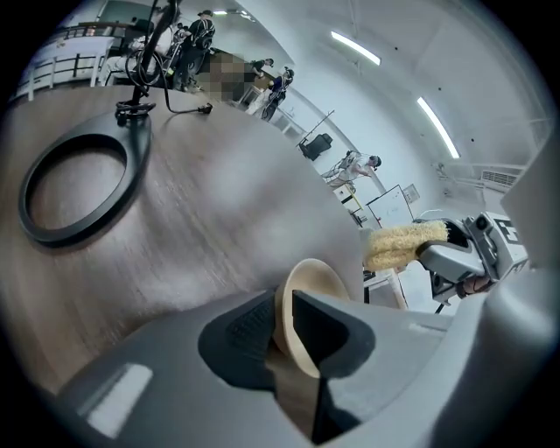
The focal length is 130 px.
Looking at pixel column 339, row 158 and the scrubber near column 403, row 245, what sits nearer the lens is the scrubber near column 403, row 245.
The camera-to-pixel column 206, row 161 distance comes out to 16.7 centimetres.
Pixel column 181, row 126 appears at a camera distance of 16.5 centimetres.
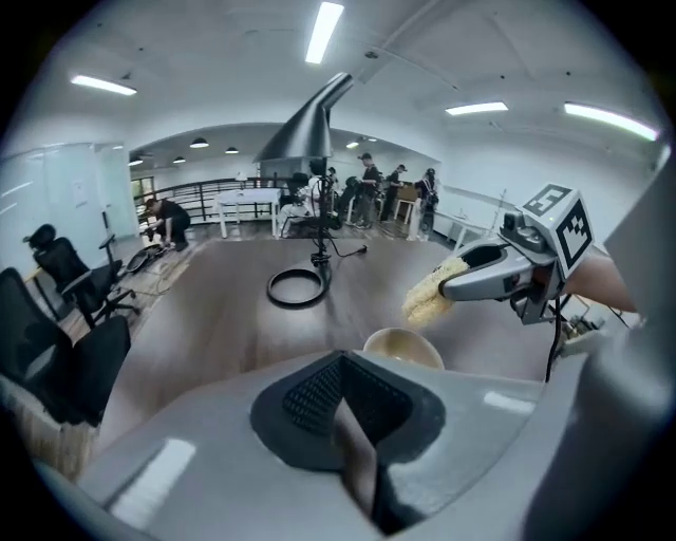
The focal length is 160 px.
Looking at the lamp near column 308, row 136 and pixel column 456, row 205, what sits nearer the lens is the lamp near column 308, row 136.
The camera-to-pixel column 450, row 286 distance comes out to 15.0 centimetres.
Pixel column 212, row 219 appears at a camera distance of 294.7 centimetres.
